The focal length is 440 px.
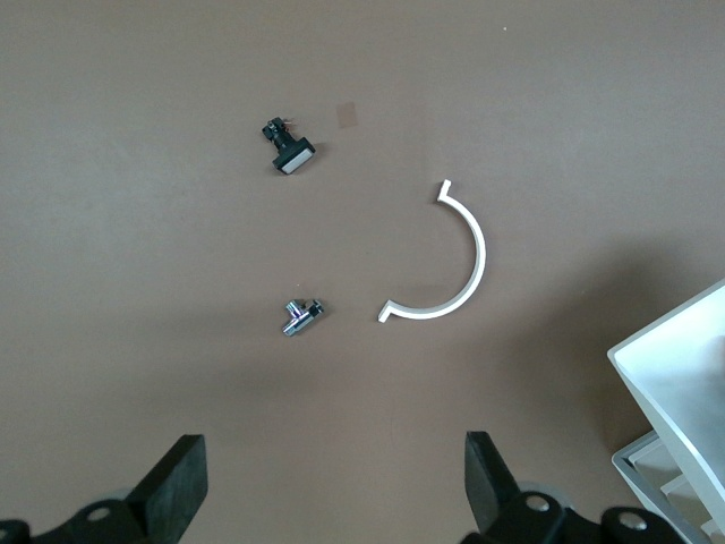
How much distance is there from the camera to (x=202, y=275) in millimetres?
583

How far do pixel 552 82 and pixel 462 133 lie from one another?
4.81 inches

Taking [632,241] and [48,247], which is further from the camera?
[48,247]

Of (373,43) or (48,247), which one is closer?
(373,43)

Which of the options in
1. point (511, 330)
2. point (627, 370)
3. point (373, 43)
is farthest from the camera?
point (511, 330)

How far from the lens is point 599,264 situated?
0.555m

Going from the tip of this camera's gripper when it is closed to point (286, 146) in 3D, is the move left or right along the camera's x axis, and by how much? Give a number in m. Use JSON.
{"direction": "left", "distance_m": 0.087}

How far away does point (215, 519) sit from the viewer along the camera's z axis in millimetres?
628

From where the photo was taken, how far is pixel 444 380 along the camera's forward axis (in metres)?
0.585

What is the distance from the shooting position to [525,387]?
581 mm

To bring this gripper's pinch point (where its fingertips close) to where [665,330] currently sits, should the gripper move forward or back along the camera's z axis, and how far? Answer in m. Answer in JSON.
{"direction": "forward", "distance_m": 0.191}

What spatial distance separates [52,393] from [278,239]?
1.296 feet

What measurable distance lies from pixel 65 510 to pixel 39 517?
41 millimetres

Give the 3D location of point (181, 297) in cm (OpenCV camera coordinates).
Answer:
(-24.8, 2.8, 58.8)

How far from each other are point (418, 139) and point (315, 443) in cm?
42.8

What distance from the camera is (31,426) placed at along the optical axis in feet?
2.046

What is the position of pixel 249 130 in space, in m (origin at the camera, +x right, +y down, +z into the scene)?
(-0.147, -0.185, 0.555)

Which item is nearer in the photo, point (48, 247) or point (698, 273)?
point (698, 273)

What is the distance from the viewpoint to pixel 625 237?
549 mm

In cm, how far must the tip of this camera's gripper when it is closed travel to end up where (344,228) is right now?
42.0

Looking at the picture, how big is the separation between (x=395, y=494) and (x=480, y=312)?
0.282 m

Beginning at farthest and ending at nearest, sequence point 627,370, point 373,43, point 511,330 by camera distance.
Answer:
point 511,330
point 373,43
point 627,370

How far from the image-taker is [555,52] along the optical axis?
20.66 inches

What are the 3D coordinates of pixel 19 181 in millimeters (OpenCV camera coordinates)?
(-460, -126, 578)

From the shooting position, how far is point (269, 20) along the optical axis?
0.536 metres

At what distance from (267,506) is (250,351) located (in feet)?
0.747

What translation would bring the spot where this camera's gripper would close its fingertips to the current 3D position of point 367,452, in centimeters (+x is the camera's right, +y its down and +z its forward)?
(1.2, 18.0, 43.9)
